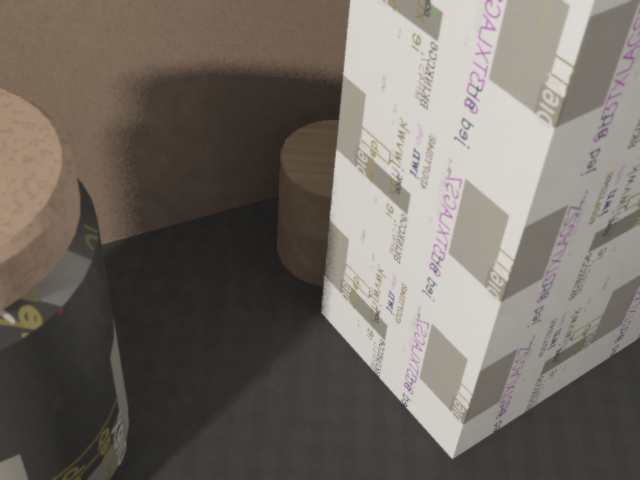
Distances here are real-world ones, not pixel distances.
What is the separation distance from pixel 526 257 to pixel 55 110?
0.147m

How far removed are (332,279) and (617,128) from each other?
112 millimetres

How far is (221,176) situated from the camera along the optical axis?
1.032ft

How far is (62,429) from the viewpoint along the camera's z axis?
0.202 meters

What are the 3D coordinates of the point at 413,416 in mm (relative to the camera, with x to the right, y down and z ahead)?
(28, 53, 269)

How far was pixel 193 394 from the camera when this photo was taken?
270 mm

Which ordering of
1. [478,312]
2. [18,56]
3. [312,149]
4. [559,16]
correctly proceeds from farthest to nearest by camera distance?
[312,149] → [18,56] → [478,312] → [559,16]

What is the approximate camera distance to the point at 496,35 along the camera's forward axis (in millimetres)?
177

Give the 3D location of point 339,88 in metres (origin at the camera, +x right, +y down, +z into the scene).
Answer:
(0.007, -0.052, 0.311)

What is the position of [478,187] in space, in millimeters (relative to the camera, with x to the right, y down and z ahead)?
(35, -12, 200)

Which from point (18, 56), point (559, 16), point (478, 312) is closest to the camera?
point (559, 16)

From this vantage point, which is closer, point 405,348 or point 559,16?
point 559,16

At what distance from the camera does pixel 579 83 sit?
0.169m

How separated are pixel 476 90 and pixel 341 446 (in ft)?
0.391

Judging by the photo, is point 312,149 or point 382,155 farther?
point 312,149

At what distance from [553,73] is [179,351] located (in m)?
0.157

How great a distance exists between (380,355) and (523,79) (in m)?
0.118

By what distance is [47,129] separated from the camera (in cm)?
18.8

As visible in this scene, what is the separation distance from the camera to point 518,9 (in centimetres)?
16.9

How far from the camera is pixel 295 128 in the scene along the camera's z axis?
1.033 ft

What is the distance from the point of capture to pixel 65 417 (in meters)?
0.200

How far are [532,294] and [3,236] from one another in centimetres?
12.3
